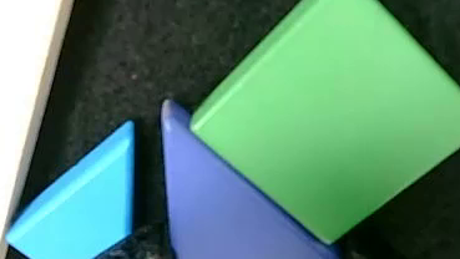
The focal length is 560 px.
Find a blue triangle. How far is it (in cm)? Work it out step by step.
Position in the image: (80, 217)
Edges: (63, 173), (119, 240)
Apparent size = √((119 - 63)² + (240 - 173)²) = 87 px
Real size ≈ 1.7 cm
Depth = focal length × real size / apparent size = 560 × 1.7 / 87 = 10.9 cm
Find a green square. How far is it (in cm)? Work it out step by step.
Position in the image: (337, 112)
Edges: (264, 191), (415, 41)
Apparent size = √((415 - 264)² + (191 - 41)²) = 213 px
Real size ≈ 3.5 cm
Depth = focal length × real size / apparent size = 560 × 3.5 / 213 = 9.2 cm
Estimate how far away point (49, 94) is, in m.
0.102
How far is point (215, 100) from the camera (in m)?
0.094
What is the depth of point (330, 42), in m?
0.085
